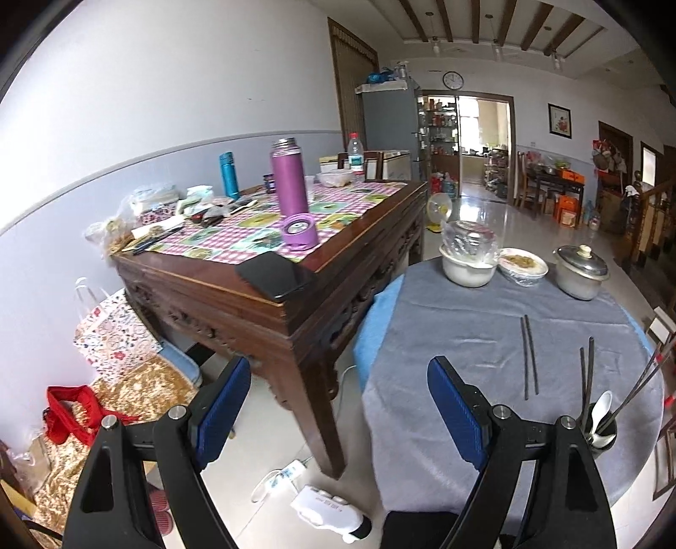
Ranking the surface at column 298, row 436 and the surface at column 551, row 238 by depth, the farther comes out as the surface at column 551, row 238.
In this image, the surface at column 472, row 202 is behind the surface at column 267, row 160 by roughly 224 centimeters.
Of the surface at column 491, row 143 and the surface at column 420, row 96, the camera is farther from the surface at column 491, row 143.
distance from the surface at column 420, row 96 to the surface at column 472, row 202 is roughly 196 centimeters
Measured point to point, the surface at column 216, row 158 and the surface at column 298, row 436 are 141 centimeters apart.
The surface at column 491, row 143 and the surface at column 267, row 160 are 430 centimeters apart.
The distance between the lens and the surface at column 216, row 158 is 116 centimeters.
